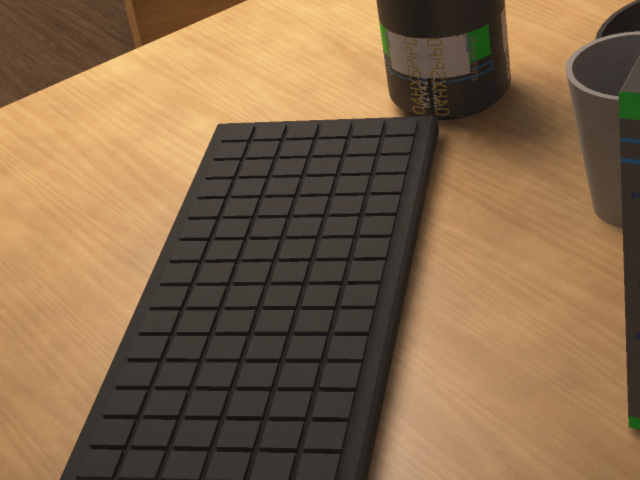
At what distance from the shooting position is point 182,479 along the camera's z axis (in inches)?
22.97

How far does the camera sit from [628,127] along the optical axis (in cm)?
50.7

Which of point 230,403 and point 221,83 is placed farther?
point 221,83

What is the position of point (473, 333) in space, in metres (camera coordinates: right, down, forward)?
(0.071, 0.044, 0.658)

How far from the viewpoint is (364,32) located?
0.925 meters

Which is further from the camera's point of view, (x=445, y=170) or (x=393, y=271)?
(x=445, y=170)

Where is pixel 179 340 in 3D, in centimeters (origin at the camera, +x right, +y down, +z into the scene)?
(-6.5, 4.7, 65.9)

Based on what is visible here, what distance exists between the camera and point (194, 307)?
2.228 ft

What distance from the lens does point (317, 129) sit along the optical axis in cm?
80.1

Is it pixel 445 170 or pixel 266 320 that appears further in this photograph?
pixel 445 170

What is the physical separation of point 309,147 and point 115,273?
13.0 cm

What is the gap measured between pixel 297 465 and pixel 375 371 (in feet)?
0.209

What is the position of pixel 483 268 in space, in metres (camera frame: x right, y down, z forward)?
(0.081, 0.014, 0.698)

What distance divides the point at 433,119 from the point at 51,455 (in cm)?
29.6

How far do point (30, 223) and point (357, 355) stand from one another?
250 millimetres

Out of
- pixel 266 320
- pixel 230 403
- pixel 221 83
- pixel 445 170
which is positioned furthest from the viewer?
pixel 221 83

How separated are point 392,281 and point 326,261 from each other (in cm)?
3.7

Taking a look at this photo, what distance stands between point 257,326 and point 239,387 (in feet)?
0.137

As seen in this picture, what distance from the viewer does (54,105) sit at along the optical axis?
90.5 centimetres

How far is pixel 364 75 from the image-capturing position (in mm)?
877

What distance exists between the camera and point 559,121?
799mm

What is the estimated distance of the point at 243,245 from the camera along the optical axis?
2.361 ft

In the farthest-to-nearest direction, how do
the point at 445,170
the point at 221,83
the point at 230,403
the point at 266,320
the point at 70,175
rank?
the point at 221,83
the point at 70,175
the point at 445,170
the point at 266,320
the point at 230,403
